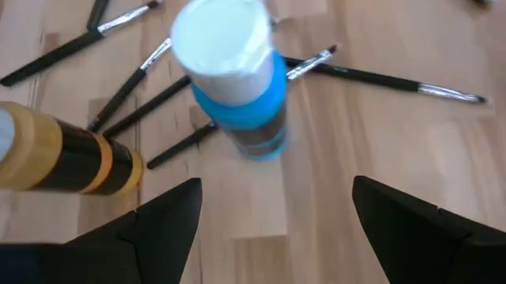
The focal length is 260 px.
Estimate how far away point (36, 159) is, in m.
0.102
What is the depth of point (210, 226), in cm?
15.5
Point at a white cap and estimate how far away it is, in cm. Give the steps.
Position in the image: (220, 31)
Edges: (173, 52), (272, 52)
Apparent size = 272 − 173 = 99 px
Physical size ≈ 2.9 cm
Distance = focal length × physical size / apparent size = 260 × 2.9 / 99 = 7.6 cm
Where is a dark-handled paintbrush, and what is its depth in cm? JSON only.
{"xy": [99, 32], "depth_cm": 19.8}
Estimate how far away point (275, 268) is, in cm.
14.4
